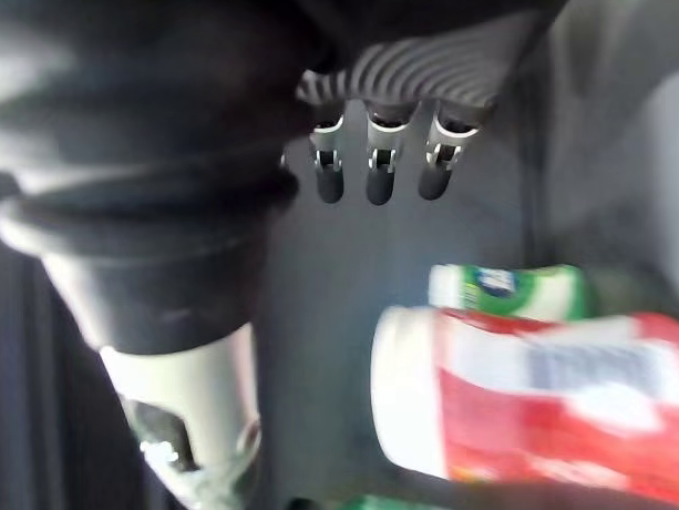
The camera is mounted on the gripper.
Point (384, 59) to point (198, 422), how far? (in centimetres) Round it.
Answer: 8 cm
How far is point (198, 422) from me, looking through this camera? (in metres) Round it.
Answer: 0.07 m
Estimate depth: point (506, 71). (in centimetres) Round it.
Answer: 7 cm
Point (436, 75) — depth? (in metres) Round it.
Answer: 0.07 m
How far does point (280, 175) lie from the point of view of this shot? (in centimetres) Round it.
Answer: 6 cm
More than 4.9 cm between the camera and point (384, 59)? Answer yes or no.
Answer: yes
